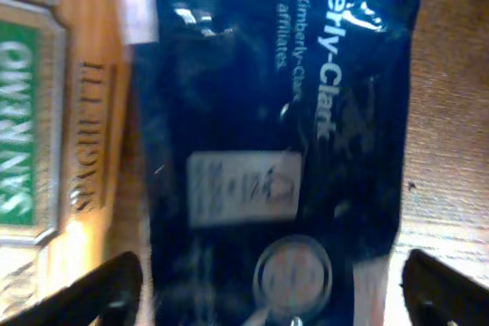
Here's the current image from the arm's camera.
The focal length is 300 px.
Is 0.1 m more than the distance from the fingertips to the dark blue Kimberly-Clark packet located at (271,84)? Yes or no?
yes

